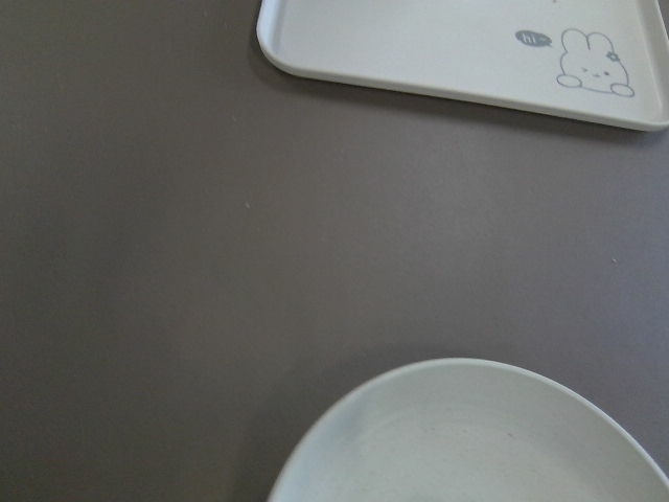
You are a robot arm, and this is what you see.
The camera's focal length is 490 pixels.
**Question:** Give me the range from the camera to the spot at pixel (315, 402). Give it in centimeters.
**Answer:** The distance between the camera and the spot at pixel (315, 402) comes out to 24.1 cm.

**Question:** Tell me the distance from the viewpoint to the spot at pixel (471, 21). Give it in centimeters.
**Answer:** The estimated depth of the spot at pixel (471, 21) from the camera is 37.2 cm.

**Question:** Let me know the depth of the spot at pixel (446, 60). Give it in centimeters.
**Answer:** From the look of it, the spot at pixel (446, 60) is 35.1 cm from the camera.

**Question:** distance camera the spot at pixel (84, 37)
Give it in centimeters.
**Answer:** The spot at pixel (84, 37) is at a depth of 32.3 cm.

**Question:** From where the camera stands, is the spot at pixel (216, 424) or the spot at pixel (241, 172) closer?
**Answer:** In this photo, of the spot at pixel (216, 424) and the spot at pixel (241, 172), the one closer to the camera is the spot at pixel (216, 424).

